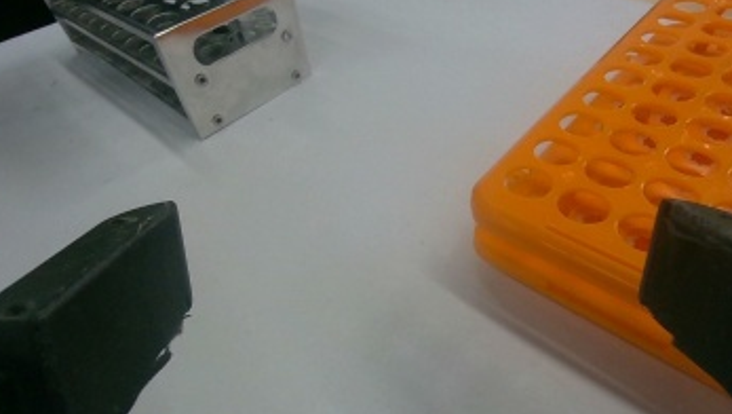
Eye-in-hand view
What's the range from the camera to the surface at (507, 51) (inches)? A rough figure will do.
14
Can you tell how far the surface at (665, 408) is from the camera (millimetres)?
156
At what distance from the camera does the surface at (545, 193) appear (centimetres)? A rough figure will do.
17
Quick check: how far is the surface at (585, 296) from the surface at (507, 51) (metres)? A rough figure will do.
0.23
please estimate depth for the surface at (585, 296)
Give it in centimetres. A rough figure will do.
17
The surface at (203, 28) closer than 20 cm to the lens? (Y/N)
N
